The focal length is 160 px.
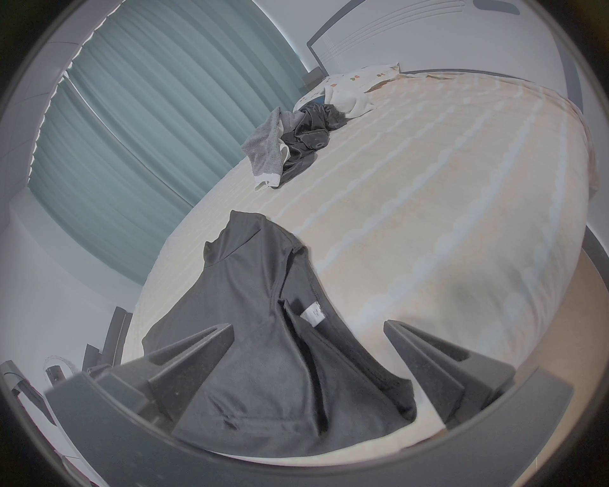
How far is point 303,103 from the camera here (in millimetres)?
824

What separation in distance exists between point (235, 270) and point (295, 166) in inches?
9.98

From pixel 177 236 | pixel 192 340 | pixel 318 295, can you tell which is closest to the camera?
pixel 192 340

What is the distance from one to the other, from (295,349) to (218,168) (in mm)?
1710

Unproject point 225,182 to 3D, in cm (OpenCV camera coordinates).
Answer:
(-50.2, -38.6, 94.3)

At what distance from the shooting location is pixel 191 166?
1278 mm

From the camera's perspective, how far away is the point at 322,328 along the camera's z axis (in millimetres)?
138

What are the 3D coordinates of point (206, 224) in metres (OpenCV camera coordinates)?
(-0.385, -0.074, 0.585)

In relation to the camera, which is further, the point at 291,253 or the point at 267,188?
the point at 267,188

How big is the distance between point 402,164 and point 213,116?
1627mm

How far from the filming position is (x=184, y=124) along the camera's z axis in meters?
1.034

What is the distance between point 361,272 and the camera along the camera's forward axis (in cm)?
15.3

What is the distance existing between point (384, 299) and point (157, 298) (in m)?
0.771

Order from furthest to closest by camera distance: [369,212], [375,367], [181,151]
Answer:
[181,151]
[369,212]
[375,367]

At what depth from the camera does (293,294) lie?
18.2cm

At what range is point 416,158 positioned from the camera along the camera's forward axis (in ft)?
0.629

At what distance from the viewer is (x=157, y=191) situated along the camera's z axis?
1264 mm

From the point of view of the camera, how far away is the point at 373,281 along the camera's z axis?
14.1cm

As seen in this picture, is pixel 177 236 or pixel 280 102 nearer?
pixel 177 236

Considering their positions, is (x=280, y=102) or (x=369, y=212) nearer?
(x=369, y=212)

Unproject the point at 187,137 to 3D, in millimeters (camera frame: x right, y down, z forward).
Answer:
(-1039, -946, 1114)

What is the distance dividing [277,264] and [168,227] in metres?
1.977

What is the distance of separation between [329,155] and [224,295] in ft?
1.146
